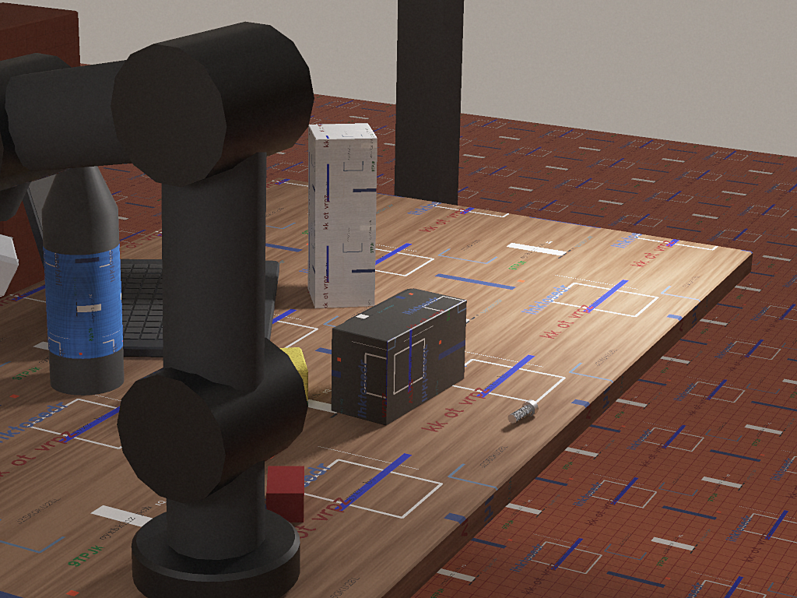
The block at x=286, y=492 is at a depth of 1.5m.
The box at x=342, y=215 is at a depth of 2.0m.
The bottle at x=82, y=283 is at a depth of 1.7m.
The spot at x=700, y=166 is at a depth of 5.9m.
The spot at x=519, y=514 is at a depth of 3.3m.
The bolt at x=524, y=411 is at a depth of 1.7m.
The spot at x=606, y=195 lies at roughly 5.5m from the camera.
